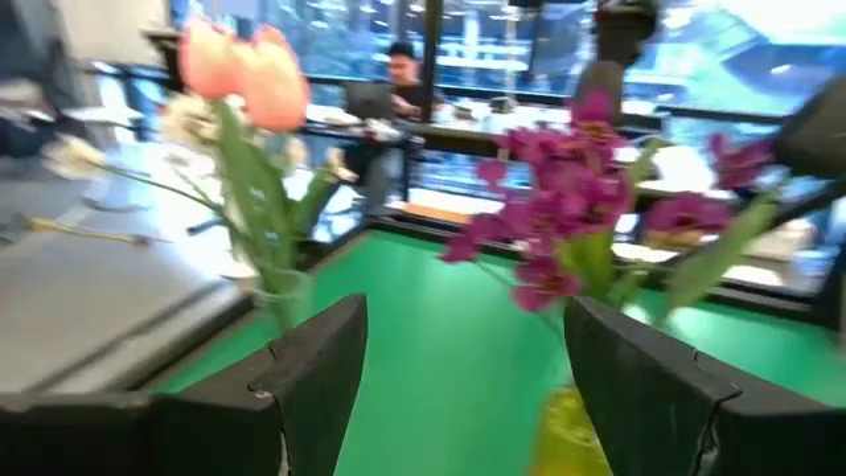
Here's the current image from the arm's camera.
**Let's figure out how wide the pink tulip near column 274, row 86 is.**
Approximately 3.1 centimetres.

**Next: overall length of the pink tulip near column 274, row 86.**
Approximately 4.9 centimetres.

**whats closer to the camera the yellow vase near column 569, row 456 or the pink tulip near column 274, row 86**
The pink tulip.

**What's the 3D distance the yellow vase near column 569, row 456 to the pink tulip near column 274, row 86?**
Approximately 29.2 centimetres.

